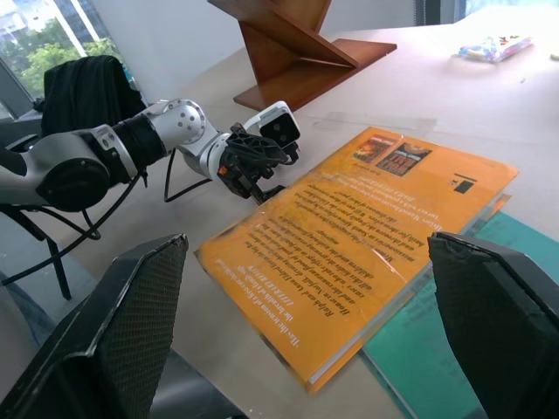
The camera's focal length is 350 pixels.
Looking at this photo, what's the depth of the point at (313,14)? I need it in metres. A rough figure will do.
0.54
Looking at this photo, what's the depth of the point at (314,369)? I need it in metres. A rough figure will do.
0.21
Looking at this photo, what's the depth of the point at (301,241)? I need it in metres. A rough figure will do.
0.29
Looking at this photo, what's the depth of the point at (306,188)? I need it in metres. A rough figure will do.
0.34
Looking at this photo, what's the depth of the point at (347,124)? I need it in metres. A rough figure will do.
0.49
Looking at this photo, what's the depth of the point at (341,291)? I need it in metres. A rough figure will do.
0.24
